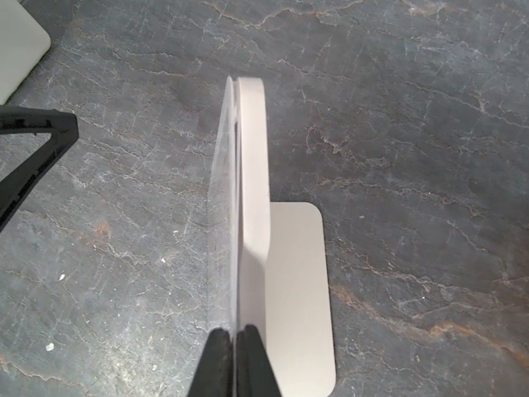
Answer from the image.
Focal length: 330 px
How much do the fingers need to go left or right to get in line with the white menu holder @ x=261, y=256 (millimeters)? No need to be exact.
right 7mm

